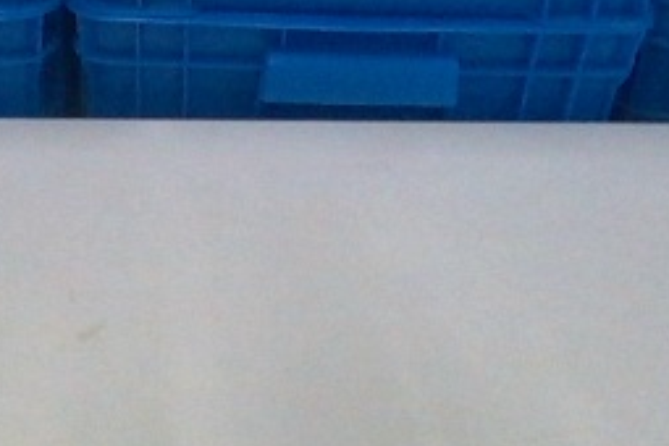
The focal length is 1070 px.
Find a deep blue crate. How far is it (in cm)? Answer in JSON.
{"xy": [145, 64], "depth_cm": 58.0}
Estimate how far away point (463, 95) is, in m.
0.586
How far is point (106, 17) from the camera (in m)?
0.561
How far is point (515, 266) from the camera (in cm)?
47.0
